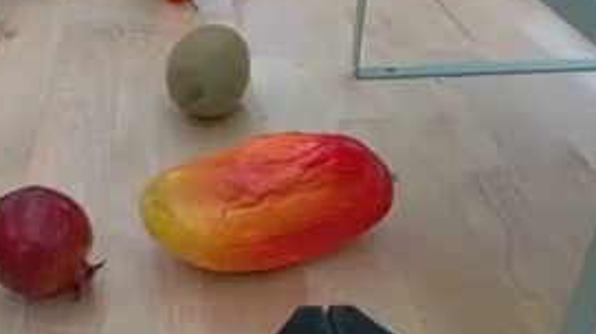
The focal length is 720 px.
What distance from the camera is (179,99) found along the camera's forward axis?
0.45 meters

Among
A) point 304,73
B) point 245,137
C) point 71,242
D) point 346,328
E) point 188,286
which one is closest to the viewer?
point 346,328

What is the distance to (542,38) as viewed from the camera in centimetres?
60.4

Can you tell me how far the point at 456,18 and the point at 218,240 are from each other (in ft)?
1.31

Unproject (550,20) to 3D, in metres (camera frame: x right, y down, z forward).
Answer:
(0.219, -0.126, 0.639)

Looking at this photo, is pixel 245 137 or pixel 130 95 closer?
pixel 245 137

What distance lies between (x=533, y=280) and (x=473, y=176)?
90 millimetres

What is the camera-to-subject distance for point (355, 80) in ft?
1.71

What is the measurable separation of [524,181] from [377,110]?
0.11 m

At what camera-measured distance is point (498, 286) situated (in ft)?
1.12

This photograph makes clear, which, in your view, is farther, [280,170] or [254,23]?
[254,23]

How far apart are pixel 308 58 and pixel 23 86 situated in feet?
0.69

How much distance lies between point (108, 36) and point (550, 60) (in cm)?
34.9

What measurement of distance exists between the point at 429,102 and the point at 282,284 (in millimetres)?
215

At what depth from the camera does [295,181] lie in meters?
0.33

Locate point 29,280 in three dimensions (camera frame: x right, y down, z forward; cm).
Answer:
(-11.6, 4.9, 29.5)

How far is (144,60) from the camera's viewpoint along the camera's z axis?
0.54 metres

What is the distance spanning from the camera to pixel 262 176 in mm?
323

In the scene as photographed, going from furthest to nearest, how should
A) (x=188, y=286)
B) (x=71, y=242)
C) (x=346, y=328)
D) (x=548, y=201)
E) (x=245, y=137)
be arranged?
(x=245, y=137) > (x=548, y=201) > (x=188, y=286) > (x=71, y=242) > (x=346, y=328)

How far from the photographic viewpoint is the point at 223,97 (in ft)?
1.47

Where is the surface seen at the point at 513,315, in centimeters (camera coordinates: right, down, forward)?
(9.8, 6.8, 32.6)

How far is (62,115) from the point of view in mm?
458

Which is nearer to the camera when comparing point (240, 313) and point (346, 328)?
point (346, 328)
